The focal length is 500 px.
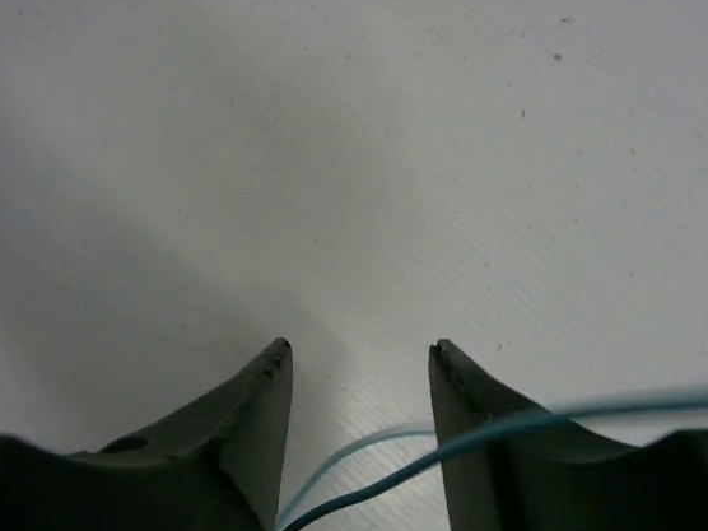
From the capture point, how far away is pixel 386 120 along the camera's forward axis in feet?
0.825

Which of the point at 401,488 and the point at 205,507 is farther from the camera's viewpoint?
the point at 401,488

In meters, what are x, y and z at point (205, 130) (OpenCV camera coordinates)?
(-0.067, -0.061, 0.228)

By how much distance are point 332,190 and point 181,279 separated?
0.079 meters

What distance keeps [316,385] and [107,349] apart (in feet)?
0.283

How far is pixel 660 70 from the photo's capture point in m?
0.306

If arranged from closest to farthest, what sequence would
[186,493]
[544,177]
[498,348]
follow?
1. [186,493]
2. [498,348]
3. [544,177]

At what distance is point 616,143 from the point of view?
0.286 metres

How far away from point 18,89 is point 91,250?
7.4 cm

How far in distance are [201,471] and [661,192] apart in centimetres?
30.6

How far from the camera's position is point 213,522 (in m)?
0.072

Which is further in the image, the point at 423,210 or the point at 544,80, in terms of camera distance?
the point at 544,80

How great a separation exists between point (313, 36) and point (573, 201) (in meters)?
0.162

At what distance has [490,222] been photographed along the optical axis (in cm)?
25.5

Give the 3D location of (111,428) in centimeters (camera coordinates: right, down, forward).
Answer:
(-9.5, 6.4, 19.7)

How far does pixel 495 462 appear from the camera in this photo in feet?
0.250

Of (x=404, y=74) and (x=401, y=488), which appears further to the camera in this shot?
(x=404, y=74)

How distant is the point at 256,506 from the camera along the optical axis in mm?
97

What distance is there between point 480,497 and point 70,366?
0.570 feet

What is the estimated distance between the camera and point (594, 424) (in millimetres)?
249

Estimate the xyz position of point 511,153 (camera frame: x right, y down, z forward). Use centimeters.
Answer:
(8.4, -6.0, 26.6)

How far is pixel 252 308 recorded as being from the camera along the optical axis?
0.718 feet

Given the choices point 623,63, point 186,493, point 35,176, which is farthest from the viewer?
point 623,63
